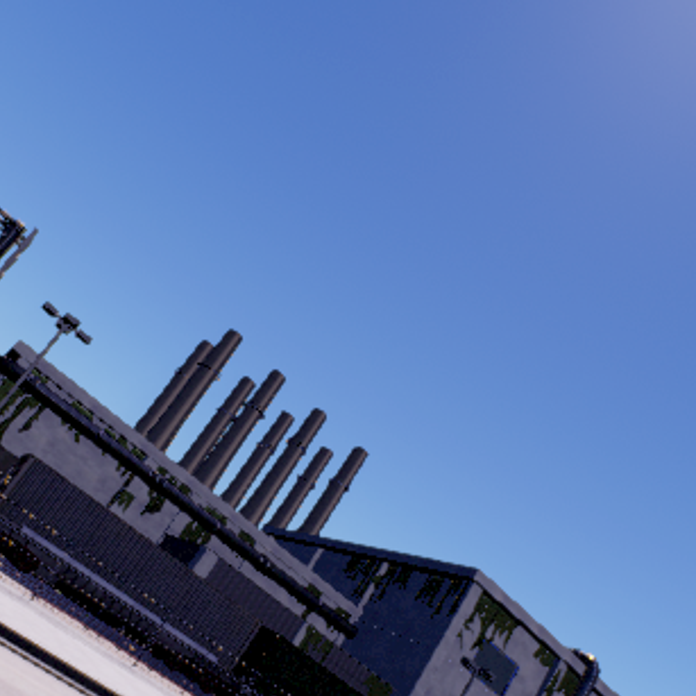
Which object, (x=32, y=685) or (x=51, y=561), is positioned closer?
(x=32, y=685)

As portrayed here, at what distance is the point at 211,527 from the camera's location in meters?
46.6

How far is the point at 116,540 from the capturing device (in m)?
27.7

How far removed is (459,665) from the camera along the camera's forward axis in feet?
150

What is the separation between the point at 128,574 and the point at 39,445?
18.7 m

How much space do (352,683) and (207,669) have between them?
57.4 ft

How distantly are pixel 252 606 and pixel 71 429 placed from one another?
16.1 m

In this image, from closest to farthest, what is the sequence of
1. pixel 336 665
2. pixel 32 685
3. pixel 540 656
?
pixel 32 685
pixel 336 665
pixel 540 656

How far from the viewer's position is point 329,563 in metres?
61.0

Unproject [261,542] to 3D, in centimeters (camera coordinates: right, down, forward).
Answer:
(-611, 1393, 4906)

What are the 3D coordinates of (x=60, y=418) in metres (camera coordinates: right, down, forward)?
(-18.21, 4.60, 43.91)

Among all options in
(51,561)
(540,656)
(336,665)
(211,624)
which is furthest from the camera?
(540,656)

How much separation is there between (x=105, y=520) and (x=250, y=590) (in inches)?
607

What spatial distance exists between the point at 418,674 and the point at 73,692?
36.6 metres

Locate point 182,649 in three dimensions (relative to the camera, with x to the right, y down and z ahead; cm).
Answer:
(-697, 1279, 2829)

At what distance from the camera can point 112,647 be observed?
2253 centimetres

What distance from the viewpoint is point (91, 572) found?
26.9 metres

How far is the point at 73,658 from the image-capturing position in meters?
13.4

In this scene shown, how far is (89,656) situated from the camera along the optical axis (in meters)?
15.6

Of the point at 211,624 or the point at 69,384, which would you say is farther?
the point at 69,384

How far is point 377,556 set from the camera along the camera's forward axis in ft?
180

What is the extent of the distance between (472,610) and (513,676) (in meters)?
6.20
